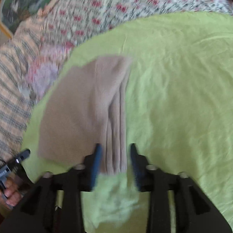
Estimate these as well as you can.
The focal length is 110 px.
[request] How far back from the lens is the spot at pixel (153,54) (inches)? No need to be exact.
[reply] About 11 in.
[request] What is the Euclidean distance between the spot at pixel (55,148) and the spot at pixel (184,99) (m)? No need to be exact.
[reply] I get 0.27 m.
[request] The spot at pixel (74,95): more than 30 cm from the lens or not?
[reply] no
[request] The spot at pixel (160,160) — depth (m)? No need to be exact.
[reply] Approximately 0.14 m.
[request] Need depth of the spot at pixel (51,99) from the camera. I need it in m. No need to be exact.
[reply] The camera is 0.26 m from the spot at pixel (51,99).
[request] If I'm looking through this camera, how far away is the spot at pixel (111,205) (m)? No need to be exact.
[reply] The spot at pixel (111,205) sits about 0.13 m away.
